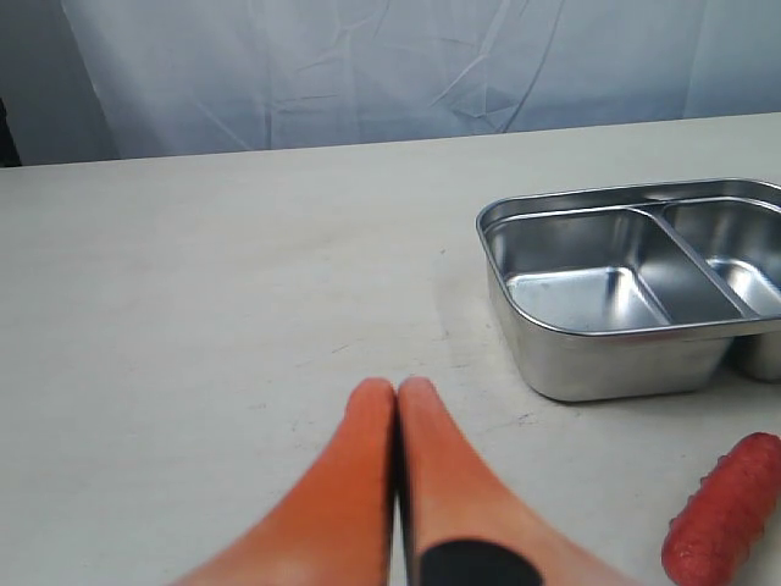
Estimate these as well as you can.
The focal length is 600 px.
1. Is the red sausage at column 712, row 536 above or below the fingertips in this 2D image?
below
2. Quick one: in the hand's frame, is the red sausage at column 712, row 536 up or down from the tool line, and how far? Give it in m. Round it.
down 0.12 m
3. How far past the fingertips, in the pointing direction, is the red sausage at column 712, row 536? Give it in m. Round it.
0.09 m
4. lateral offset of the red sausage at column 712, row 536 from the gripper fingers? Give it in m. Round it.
right 0.13 m
